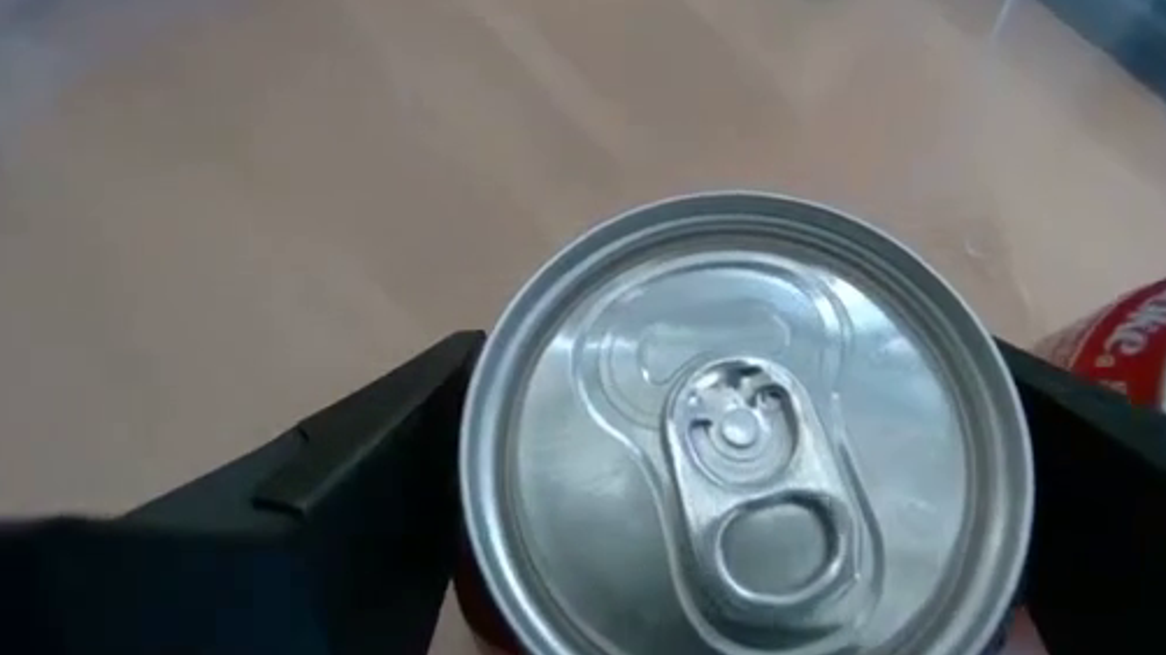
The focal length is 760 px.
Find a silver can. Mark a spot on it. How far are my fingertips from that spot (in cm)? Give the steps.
Where the fingertips would meet: pixel (735, 376), depth ~ 10.9 cm
Silver can: pixel (746, 463), depth ~ 7.7 cm
Ahead = object depth - fingertip depth = 7.7 - 10.9 = -3.2 cm
Right of the fingertips ~ -0.2 cm
Down from the fingertips ~ 0.3 cm
Total distance = sqrt(ahead**2 + right**2 + down**2) = sqrt((-3.2)**2 + (-0.2)**2 + 0.3**2) = 3.2 cm
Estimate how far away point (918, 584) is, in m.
0.074
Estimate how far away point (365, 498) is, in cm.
6.7
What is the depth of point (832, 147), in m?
0.250
